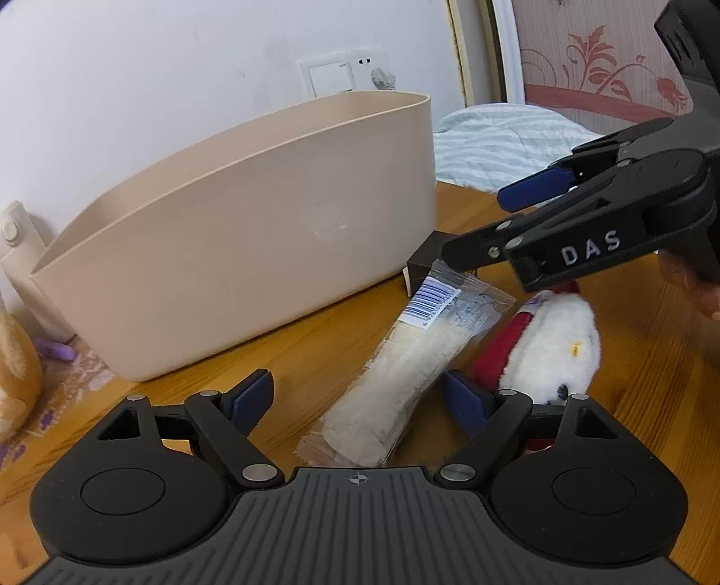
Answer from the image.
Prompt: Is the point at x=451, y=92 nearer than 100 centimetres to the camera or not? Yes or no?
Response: yes

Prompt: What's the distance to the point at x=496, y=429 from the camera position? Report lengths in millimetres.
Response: 77 millimetres

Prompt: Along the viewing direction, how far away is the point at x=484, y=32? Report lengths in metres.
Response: 0.571 metres

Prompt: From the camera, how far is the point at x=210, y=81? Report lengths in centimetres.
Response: 35.2 centimetres

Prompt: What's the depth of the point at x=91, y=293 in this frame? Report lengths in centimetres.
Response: 15.2 centimetres

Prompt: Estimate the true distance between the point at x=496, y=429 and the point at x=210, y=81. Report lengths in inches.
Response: 19.2 inches

